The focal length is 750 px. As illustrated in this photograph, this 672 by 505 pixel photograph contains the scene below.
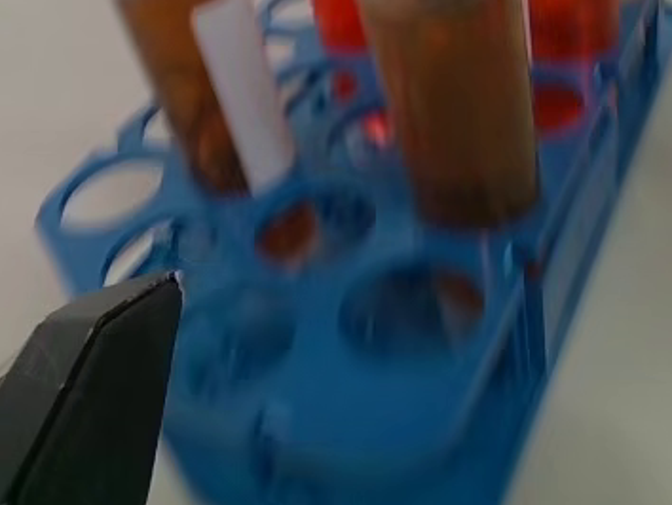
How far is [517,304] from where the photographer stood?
15.4 cm

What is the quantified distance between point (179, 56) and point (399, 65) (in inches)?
2.14

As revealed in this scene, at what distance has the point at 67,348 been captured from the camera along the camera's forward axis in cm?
7.5

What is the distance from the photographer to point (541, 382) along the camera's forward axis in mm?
181

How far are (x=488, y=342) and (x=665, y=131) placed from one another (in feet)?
0.49

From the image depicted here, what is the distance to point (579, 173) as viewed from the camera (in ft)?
0.59

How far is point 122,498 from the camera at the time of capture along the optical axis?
8.0cm

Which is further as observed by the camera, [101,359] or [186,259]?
[186,259]

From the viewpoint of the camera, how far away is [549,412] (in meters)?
0.18

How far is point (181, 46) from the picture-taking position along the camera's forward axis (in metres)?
0.17

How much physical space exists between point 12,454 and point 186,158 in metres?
0.13

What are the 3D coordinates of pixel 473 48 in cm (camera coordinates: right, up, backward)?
(2.6, 3.8, -13.8)

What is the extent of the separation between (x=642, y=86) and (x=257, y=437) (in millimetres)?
186

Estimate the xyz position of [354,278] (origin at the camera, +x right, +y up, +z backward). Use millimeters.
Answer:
(4, -6, -166)

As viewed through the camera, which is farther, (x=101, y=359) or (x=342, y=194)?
(x=342, y=194)

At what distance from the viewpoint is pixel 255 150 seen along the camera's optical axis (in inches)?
7.31

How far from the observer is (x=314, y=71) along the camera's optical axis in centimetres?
22.6

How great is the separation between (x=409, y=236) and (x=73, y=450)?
0.362 feet

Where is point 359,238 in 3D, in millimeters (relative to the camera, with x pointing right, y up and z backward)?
(6, 3, -184)
